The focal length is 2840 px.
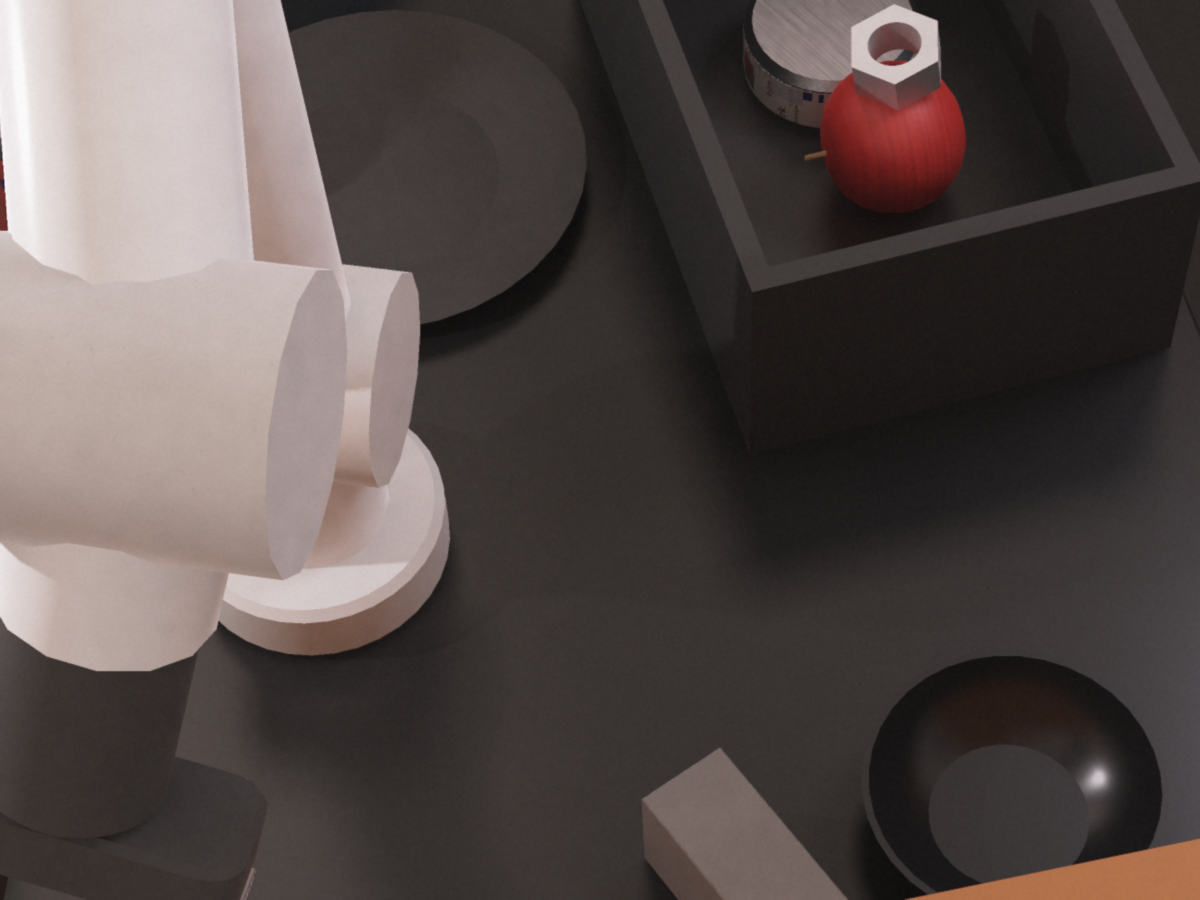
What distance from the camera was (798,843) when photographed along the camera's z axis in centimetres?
110.0

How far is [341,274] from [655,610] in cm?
23.5

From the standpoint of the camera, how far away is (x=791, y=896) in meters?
1.088

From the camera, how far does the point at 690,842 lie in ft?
3.617

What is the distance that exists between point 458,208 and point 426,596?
21.5 centimetres

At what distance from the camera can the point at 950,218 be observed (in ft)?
4.372

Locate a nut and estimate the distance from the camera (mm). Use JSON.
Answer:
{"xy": [891, 37], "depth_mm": 1288}

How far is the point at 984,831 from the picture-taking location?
45.47 inches

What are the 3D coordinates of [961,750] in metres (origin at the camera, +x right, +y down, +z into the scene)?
(0.150, 0.124, 1.175)

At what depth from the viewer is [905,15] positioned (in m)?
1.279

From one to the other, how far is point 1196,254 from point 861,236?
88.6 centimetres

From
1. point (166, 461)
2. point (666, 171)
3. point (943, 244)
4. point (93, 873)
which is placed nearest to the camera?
point (166, 461)

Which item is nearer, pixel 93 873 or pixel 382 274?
pixel 93 873

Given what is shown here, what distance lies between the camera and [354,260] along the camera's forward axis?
1330 millimetres

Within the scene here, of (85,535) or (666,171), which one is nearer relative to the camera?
(85,535)

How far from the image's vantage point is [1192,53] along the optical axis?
226.2 cm

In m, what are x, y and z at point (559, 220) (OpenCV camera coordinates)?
(-0.019, -0.107, 1.326)

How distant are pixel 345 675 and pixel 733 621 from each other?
168mm
